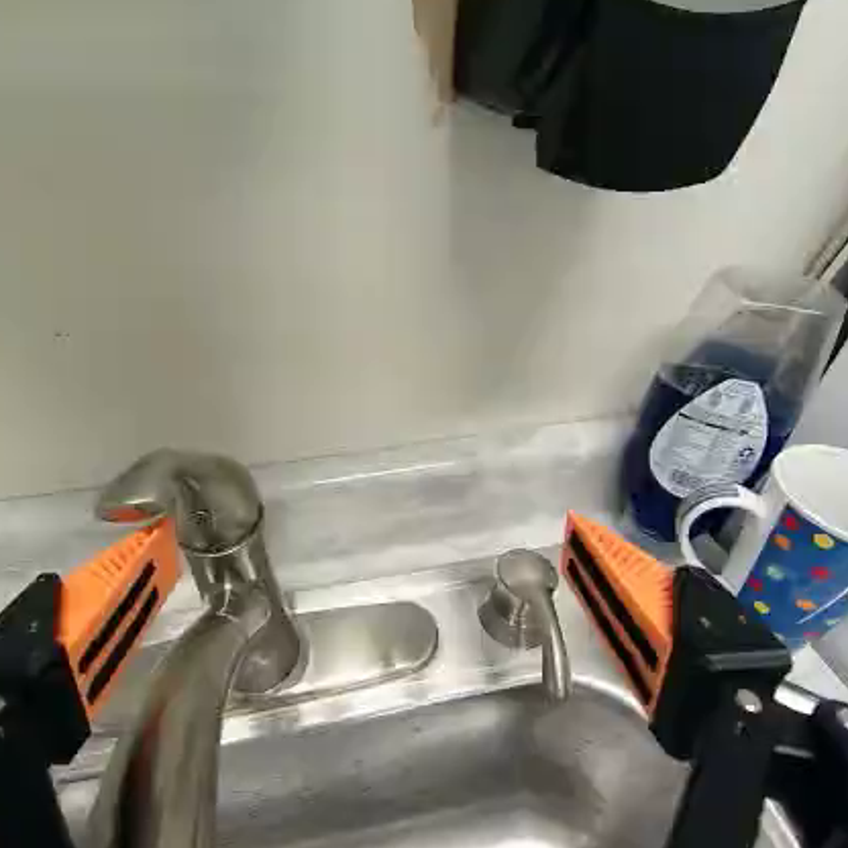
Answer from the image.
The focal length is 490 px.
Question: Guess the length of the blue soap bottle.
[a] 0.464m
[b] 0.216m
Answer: b

